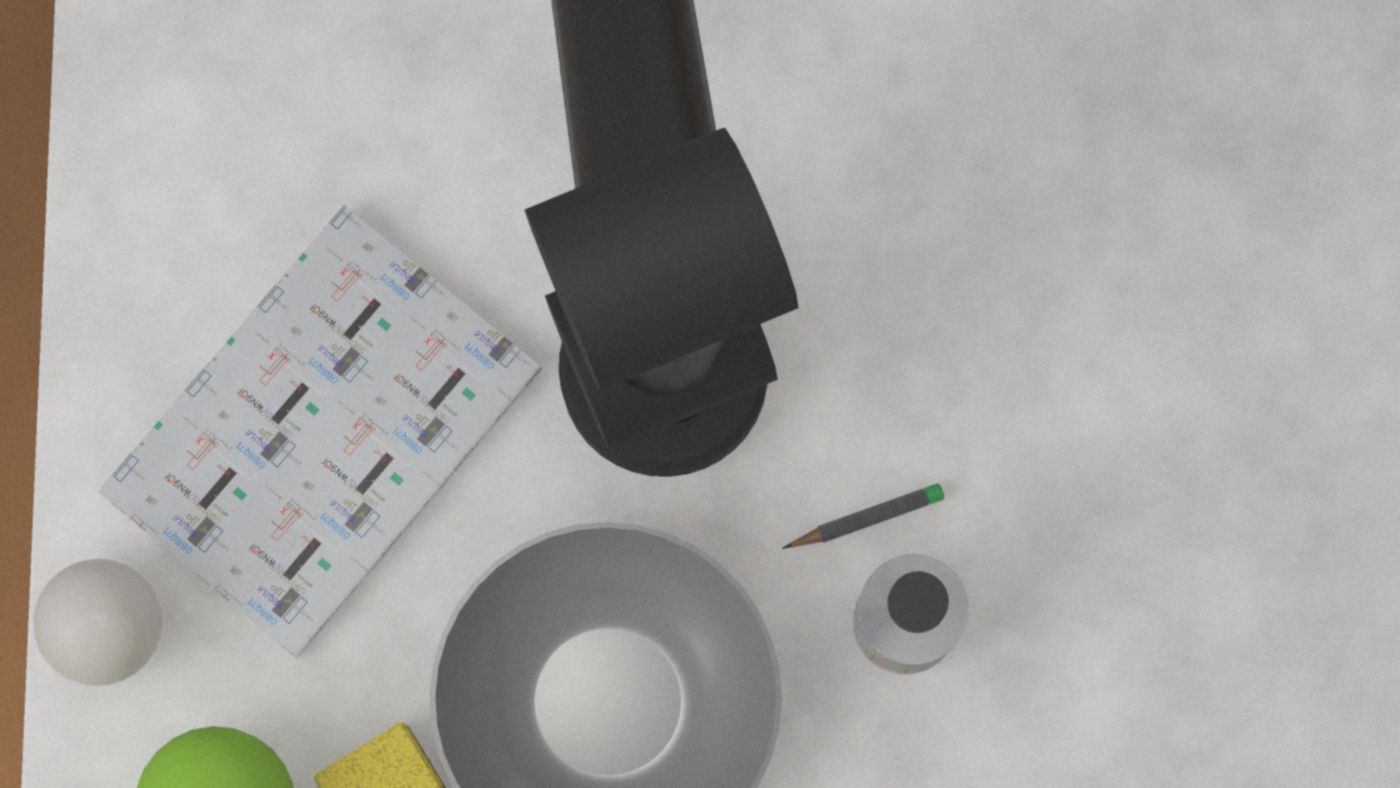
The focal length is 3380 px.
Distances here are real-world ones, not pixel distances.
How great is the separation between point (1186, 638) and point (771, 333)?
27.6 cm

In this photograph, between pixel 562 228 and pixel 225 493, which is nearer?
pixel 562 228

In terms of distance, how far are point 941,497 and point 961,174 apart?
179mm

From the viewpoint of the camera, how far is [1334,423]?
1.818 metres

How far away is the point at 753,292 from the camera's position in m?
1.422

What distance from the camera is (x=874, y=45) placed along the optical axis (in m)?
1.851

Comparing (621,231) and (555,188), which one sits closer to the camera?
(621,231)

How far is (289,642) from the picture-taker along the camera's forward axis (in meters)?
1.790

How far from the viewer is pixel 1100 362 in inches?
71.79

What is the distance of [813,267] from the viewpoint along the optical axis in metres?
1.832

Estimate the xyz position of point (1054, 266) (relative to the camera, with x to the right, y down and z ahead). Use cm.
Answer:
(19.2, -6.9, 183.2)

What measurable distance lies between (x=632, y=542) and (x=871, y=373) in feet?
0.534

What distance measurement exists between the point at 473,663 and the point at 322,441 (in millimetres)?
145

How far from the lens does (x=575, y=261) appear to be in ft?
4.617

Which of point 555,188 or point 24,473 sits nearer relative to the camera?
point 555,188

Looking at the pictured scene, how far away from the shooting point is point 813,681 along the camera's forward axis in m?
1.798

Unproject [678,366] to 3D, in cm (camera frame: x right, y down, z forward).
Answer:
(-1.0, -1.3, 156.6)
